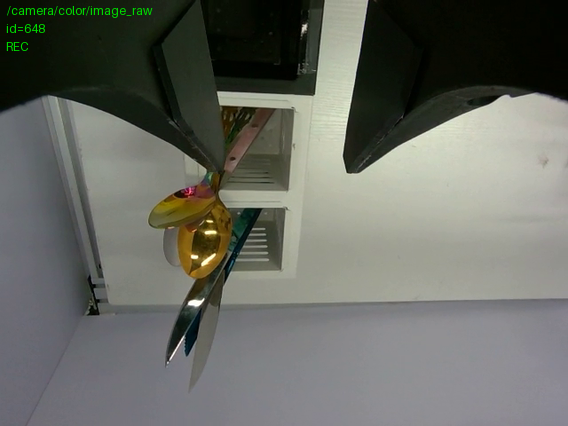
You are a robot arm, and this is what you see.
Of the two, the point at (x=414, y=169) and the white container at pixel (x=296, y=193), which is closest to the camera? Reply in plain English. The white container at pixel (x=296, y=193) sits closer.
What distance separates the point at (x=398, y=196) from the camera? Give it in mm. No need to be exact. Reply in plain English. Its depth is about 491 mm.
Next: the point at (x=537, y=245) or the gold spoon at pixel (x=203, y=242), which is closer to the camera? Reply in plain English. The gold spoon at pixel (x=203, y=242) is closer to the camera.
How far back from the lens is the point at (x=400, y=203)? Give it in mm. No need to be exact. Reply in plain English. About 497 mm from the camera.
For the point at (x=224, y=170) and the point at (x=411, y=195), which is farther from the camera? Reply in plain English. The point at (x=411, y=195), I'd say.
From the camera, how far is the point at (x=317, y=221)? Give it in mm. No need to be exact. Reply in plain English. The depth is 494 mm.
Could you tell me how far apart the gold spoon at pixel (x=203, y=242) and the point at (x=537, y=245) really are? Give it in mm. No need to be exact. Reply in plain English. Estimated: 555 mm.
